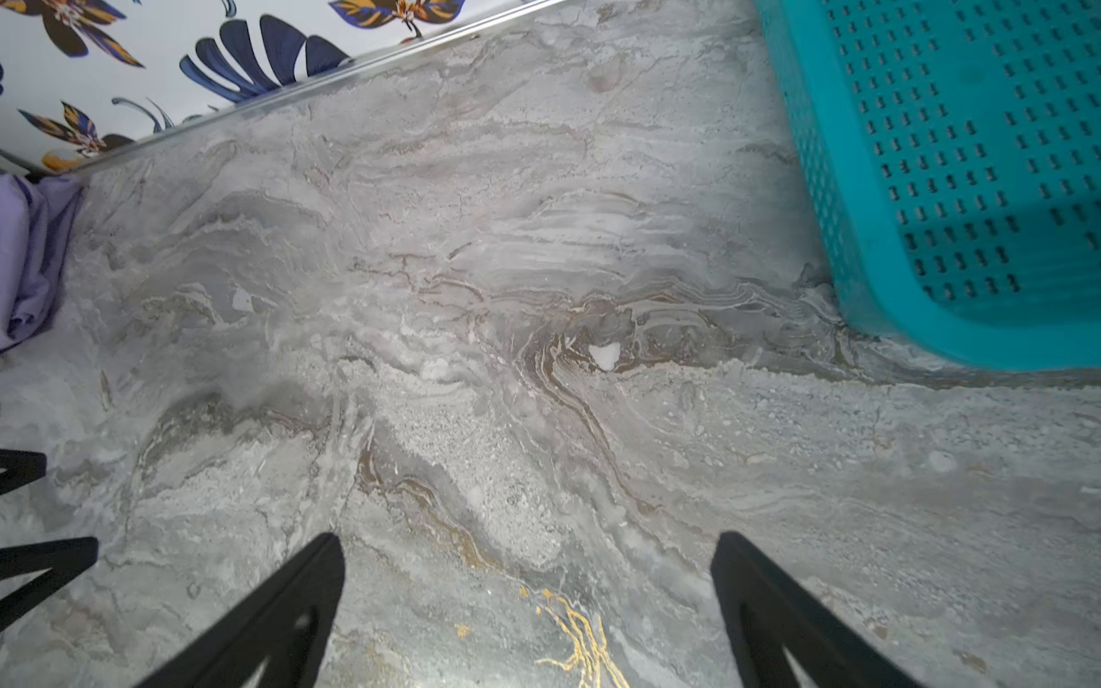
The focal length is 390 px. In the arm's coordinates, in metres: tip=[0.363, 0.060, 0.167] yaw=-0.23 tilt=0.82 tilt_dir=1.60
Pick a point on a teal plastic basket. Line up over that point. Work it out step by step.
Teal plastic basket: pixel (955, 351)
Where the gripper would land: (602, 508)
Error right in the picture ≈ 0.127 m
Error up in the picture ≈ 0.054 m
Picture right, in the arm's axes = (cos(yaw), sin(yaw)) = (cos(-0.23), sin(-0.23)) = (0.974, -0.228)
Picture up, in the arm's axes = (-sin(yaw), cos(yaw)) = (0.228, 0.974)
Move = error right × picture right + error up × picture up = 0.127 × (0.974, -0.228) + 0.054 × (0.228, 0.974) = (0.136, 0.024) m
Goal = tip + move = (0.363, 0.060) + (0.136, 0.024) = (0.499, 0.084) m
Length of the move = √(0.136² + 0.024²) = 0.138 m
Lined up before moving (within 0.02 m)? 0.138 ≥ 0.02, so no
